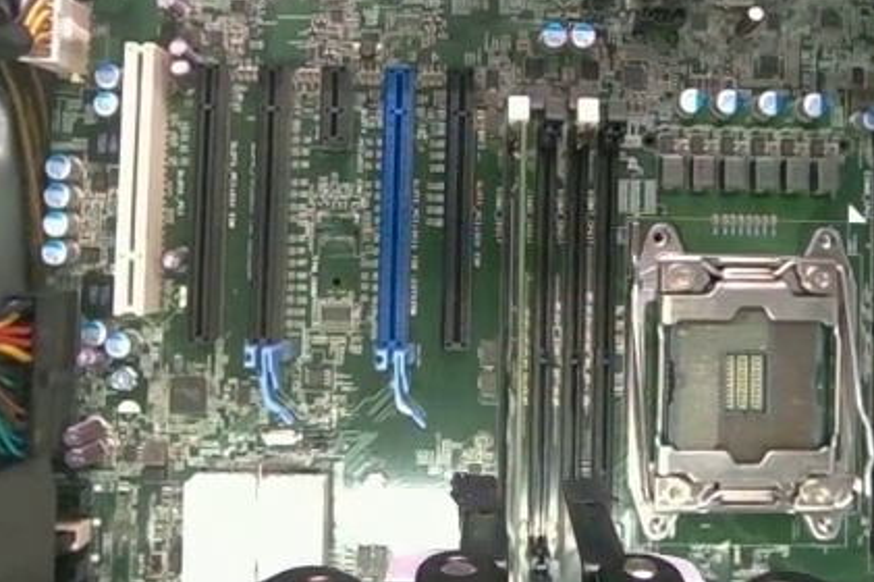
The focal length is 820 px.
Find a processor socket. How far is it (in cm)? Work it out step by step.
Pixel: (746, 395)
Endpoints: (748, 509), (751, 255)
Size in the image = sqrt((751 - 748)^2 + (509 - 255)^2) = 254 px
Actual size ≈ 8.3 cm
Distance from the camera = focal length * actual size / size in the image = 820 * 8.3 / 254 = 26.8 cm
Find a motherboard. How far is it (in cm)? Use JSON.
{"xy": [524, 215], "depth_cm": 27.3}
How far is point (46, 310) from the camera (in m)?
0.25
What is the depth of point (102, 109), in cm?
26.4
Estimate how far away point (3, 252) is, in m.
0.26
